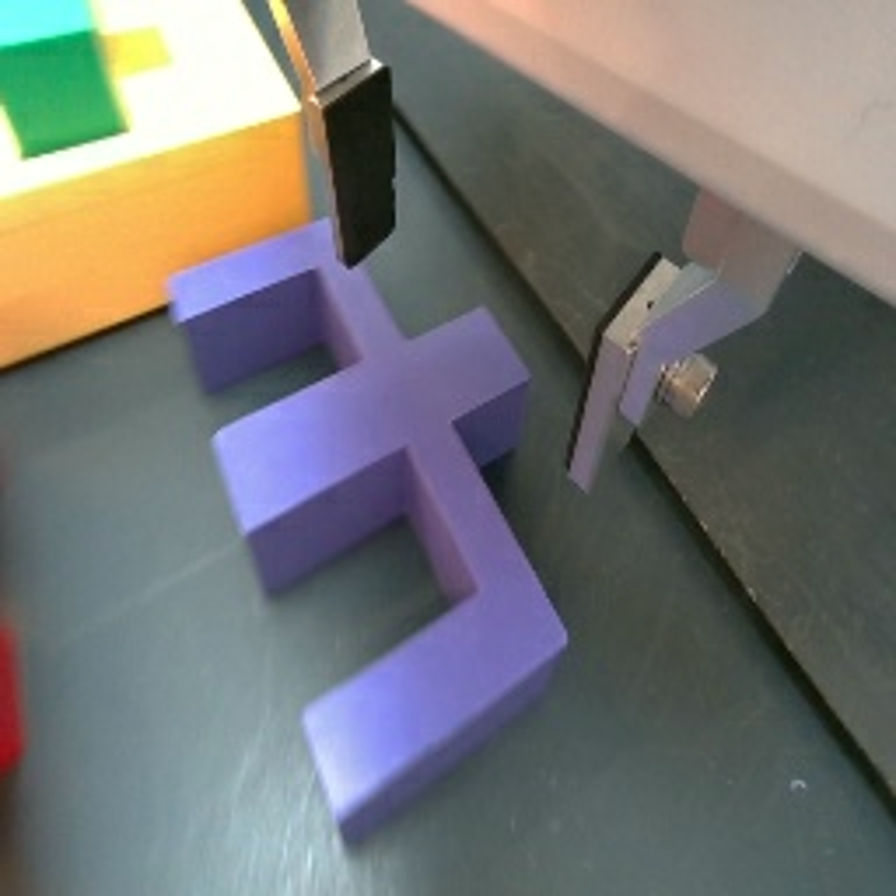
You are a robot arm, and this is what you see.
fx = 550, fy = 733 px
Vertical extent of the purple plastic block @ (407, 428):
3.0 cm
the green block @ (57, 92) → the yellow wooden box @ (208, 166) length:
4.9 cm
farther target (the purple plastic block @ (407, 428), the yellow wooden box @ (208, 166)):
the yellow wooden box
